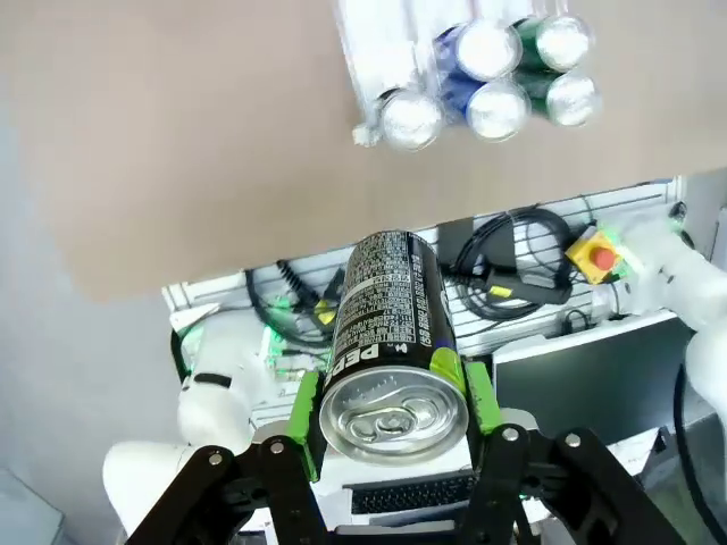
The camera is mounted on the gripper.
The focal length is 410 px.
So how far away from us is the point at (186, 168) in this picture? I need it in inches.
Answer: 18.4 in
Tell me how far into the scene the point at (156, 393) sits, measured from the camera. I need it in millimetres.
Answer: 1845 mm
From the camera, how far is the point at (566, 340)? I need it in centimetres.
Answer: 74.0 cm
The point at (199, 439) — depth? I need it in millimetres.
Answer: 522 mm
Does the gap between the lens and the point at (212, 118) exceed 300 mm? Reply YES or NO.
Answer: YES
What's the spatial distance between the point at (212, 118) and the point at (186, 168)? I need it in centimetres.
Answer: 7.2 cm
